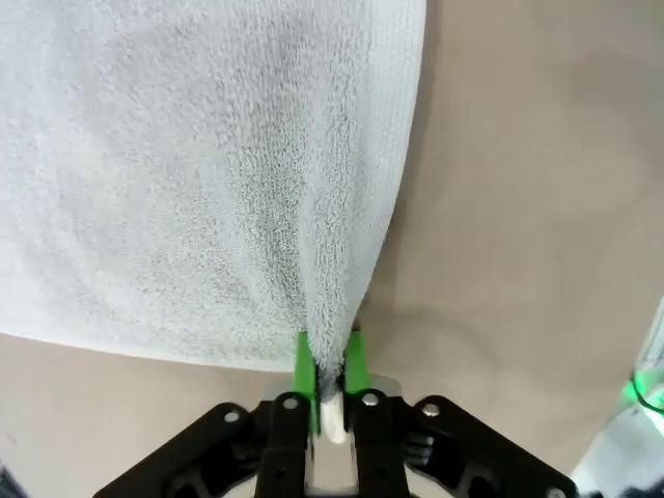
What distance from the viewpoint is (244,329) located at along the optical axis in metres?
0.16

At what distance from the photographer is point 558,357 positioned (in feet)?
0.49

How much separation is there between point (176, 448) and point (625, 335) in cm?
19.5

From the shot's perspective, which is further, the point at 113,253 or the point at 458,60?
the point at 113,253

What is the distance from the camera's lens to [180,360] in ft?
0.55

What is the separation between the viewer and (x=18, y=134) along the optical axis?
0.431 feet

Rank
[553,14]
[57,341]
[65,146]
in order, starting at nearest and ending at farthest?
[553,14]
[65,146]
[57,341]

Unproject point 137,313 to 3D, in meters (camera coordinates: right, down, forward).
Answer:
(-0.091, 0.027, 0.161)

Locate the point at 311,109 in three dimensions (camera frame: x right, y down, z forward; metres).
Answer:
(-0.006, -0.048, 0.116)

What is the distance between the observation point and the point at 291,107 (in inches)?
4.71

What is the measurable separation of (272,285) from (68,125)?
0.12 metres

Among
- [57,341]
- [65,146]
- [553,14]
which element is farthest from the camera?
[57,341]

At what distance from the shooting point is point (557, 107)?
11.1 centimetres

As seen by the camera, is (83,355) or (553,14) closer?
(553,14)

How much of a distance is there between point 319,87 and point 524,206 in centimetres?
8.5

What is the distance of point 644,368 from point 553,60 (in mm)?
392

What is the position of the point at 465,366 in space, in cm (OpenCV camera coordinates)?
(6.0, 4.9, 15.4)

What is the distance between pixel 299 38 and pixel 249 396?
156 mm

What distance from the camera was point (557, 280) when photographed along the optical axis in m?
0.14

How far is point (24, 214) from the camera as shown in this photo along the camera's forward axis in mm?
147

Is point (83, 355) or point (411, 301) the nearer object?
point (411, 301)

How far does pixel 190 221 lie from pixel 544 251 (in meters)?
0.14

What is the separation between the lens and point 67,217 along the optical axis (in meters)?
0.14
